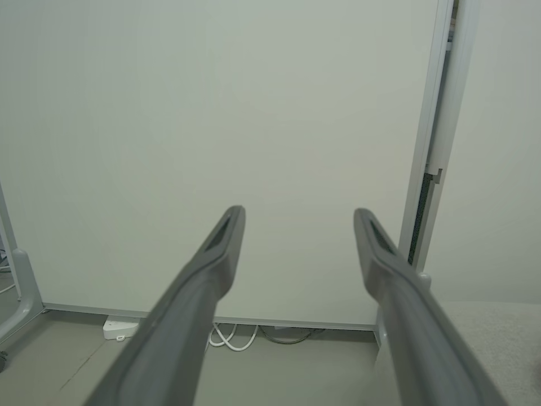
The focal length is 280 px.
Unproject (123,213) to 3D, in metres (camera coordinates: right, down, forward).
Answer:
(-0.340, 0.024, 0.678)

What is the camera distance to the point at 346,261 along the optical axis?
2.122 ft

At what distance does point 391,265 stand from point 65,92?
2.441 ft

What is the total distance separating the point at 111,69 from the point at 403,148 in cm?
61.3

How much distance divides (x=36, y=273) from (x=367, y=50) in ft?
3.175

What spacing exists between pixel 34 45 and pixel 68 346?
0.718 m

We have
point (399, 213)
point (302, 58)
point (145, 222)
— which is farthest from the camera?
point (145, 222)

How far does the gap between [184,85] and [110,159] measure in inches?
9.32

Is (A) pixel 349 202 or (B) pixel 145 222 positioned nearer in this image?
(A) pixel 349 202

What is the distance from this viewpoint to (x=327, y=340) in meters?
0.754

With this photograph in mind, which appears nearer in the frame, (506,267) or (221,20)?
(221,20)

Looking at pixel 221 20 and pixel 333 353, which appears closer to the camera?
pixel 221 20

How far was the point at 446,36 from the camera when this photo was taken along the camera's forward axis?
0.468 metres

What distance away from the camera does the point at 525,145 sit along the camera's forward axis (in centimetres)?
50.0

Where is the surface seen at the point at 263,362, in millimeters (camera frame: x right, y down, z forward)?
(-18, 404, 698)

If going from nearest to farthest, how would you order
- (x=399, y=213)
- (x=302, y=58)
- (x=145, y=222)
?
1. (x=302, y=58)
2. (x=399, y=213)
3. (x=145, y=222)

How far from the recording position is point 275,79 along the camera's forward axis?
538 millimetres

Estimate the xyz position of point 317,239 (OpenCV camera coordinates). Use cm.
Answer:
(11.0, 8.7, 63.7)

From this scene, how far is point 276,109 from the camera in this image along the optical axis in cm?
55.6

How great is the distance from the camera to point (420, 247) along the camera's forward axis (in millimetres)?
612

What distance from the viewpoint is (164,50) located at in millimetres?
551

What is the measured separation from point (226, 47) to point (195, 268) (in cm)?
55.5

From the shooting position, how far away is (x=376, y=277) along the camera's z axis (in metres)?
0.079
